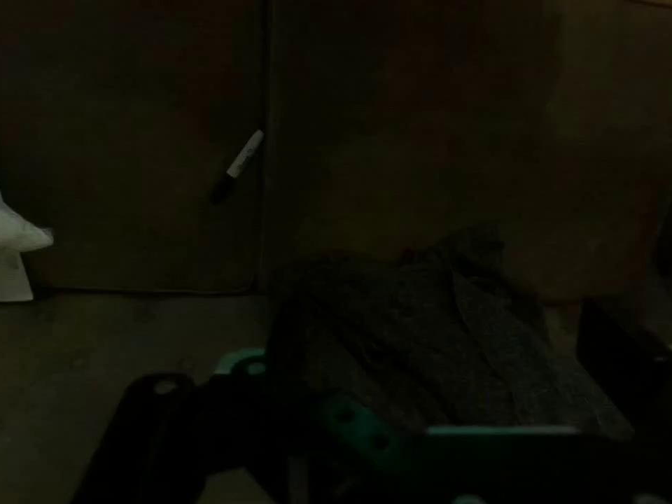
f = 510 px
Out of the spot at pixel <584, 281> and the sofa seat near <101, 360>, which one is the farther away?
The spot at pixel <584, 281>.
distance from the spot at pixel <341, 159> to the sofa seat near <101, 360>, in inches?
18.9 inches.
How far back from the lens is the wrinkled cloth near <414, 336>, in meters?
0.832 meters.
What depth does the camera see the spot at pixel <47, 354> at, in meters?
0.783 meters.
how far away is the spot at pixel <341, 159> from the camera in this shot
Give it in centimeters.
80.8 centimeters.
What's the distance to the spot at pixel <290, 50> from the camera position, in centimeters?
70.7 centimeters.
